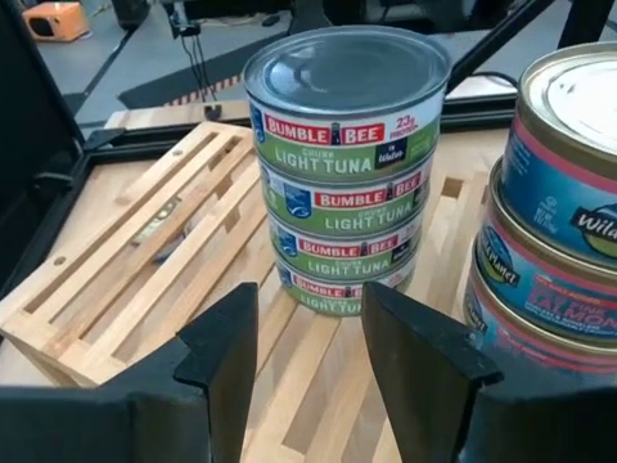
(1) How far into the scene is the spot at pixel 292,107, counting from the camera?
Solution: Close to 156 mm.
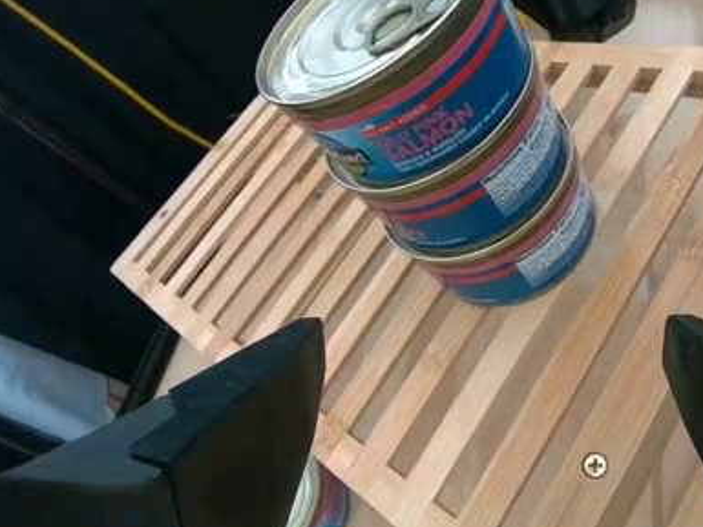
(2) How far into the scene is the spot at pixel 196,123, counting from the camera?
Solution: Close to 1898 mm.
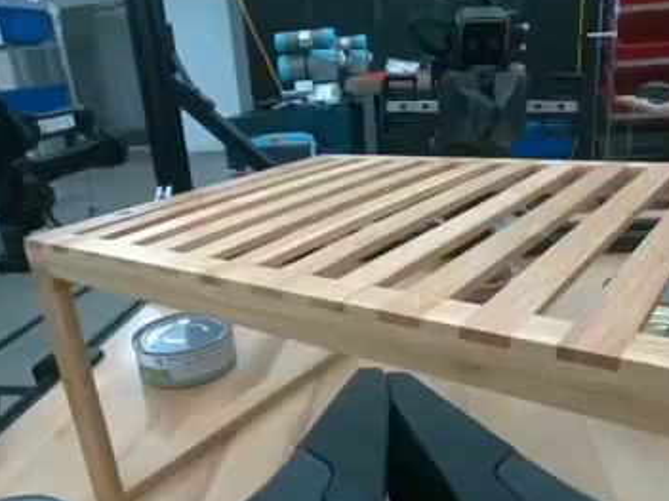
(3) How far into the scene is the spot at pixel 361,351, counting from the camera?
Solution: Close to 188 mm.
